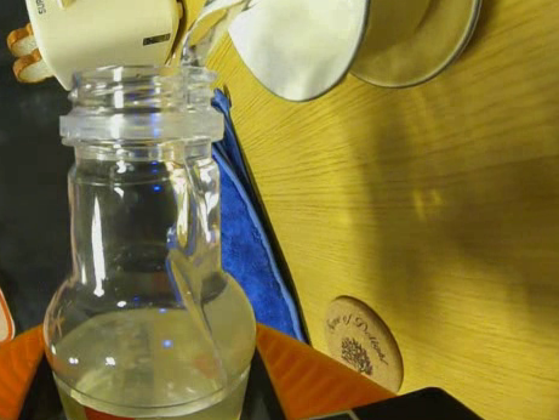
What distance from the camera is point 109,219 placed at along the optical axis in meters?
0.08

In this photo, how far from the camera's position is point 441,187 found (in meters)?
0.16

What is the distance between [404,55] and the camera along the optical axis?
0.419 ft

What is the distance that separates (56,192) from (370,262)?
42.0 centimetres

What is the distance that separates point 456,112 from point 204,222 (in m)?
0.11

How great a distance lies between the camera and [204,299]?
100 mm

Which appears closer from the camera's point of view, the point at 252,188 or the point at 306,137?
the point at 306,137

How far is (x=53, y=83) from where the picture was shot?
438 mm

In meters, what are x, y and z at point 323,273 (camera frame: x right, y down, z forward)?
(0.034, 0.053, 0.283)

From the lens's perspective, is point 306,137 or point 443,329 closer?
point 443,329

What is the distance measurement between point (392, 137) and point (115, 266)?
0.14 meters

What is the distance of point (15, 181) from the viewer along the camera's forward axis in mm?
425

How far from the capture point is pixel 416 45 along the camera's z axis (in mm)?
121

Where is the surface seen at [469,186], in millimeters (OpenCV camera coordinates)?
(80, -8, 148)

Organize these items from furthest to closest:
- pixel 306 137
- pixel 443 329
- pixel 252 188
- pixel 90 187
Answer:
pixel 252 188 > pixel 306 137 > pixel 443 329 > pixel 90 187

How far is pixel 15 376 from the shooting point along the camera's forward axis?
0.09 m

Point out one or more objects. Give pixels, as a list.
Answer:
- coaster (361, 344)
- water bottle (150, 289)

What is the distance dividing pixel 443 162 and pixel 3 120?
51.8cm
